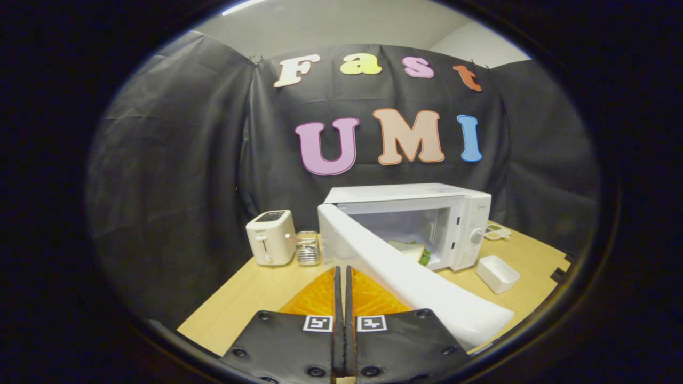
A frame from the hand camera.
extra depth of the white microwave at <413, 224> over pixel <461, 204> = 27.1 cm
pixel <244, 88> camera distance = 70.0 cm
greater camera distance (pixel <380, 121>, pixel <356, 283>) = pixel <380, 121>
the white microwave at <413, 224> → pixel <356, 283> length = 57.5 cm
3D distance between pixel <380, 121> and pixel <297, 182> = 54.6 cm
